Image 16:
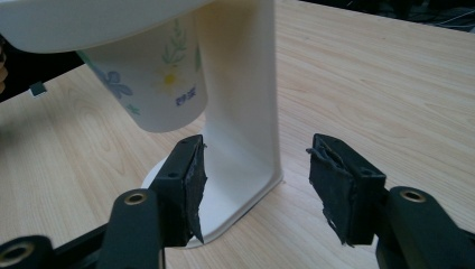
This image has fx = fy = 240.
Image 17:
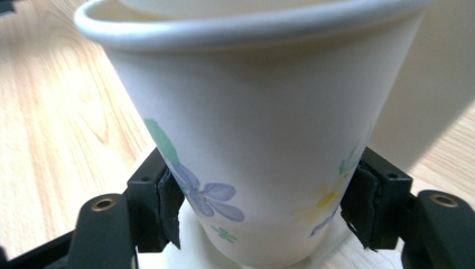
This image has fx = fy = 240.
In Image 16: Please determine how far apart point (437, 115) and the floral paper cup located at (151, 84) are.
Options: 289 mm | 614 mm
289 mm
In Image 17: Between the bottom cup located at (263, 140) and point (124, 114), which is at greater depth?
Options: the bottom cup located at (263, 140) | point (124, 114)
point (124, 114)
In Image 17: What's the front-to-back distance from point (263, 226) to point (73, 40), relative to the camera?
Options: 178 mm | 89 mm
178 mm
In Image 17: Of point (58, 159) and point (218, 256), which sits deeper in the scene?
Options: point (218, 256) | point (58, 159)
point (58, 159)
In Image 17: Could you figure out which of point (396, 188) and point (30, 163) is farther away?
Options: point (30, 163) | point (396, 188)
point (30, 163)
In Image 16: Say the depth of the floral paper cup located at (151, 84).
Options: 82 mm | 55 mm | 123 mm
123 mm
